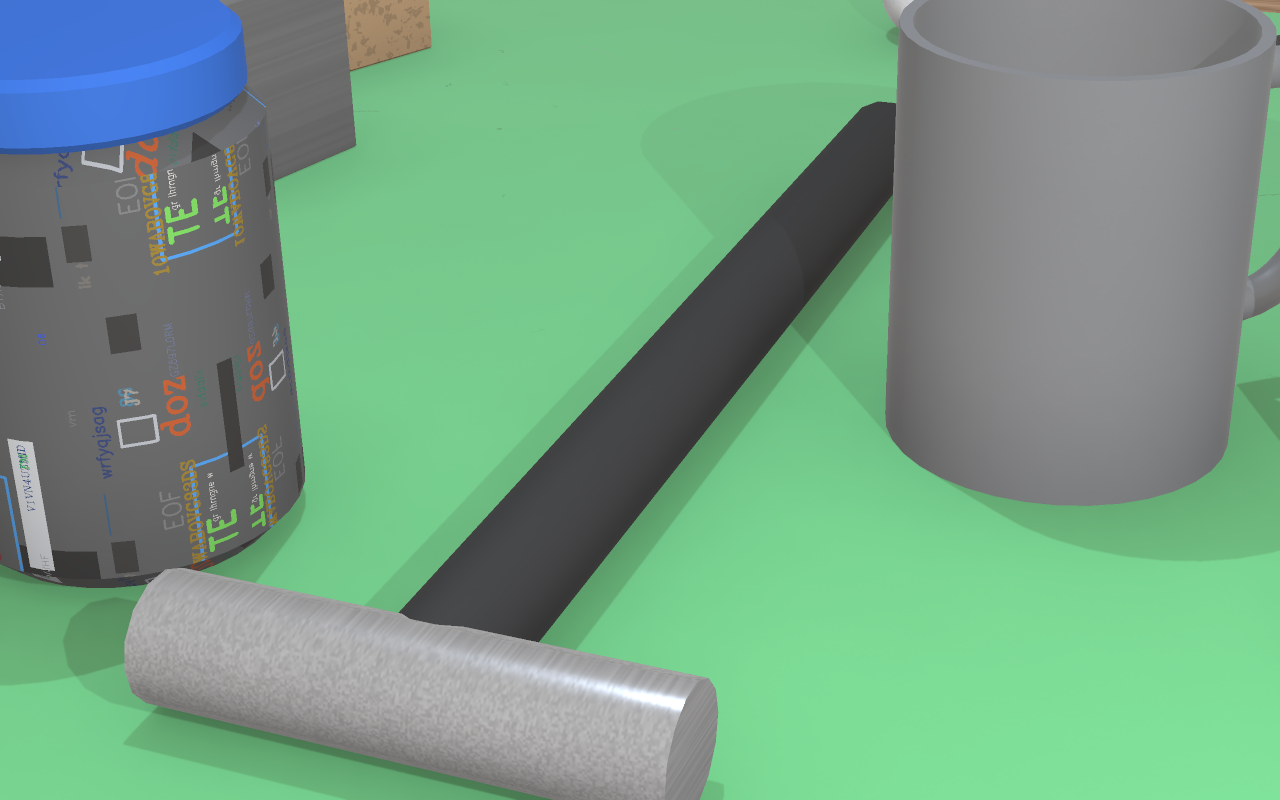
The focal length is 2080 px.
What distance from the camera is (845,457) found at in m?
0.493

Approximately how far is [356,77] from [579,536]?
37.5 cm

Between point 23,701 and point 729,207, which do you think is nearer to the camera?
point 23,701

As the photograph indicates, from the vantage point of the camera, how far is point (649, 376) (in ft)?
1.562

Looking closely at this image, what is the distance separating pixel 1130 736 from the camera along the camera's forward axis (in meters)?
0.393

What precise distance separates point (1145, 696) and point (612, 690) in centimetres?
11.0

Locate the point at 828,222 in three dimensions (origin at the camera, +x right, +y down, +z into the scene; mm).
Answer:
(51, -48, 568)

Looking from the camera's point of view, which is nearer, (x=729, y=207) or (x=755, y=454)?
(x=755, y=454)

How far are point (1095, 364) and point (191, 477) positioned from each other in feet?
0.641

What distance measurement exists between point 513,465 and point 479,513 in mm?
23

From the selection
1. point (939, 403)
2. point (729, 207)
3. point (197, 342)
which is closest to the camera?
point (197, 342)

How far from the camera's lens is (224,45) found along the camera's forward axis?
0.418 metres

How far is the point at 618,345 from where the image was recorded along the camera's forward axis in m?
0.551

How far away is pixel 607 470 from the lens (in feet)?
1.451

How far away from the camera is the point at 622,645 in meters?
0.424

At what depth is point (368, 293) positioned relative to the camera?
1.918 feet

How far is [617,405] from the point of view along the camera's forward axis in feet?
1.521

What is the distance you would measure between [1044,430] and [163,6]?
0.694 feet

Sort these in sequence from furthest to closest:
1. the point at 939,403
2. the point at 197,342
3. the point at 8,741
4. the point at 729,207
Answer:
the point at 729,207 → the point at 939,403 → the point at 197,342 → the point at 8,741

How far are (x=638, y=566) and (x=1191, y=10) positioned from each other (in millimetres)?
183

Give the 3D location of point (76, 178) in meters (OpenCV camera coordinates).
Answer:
(-0.108, -0.043, 0.401)

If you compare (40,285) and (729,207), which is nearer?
(40,285)

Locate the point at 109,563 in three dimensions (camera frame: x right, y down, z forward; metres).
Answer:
(-0.112, 0.034, 0.438)
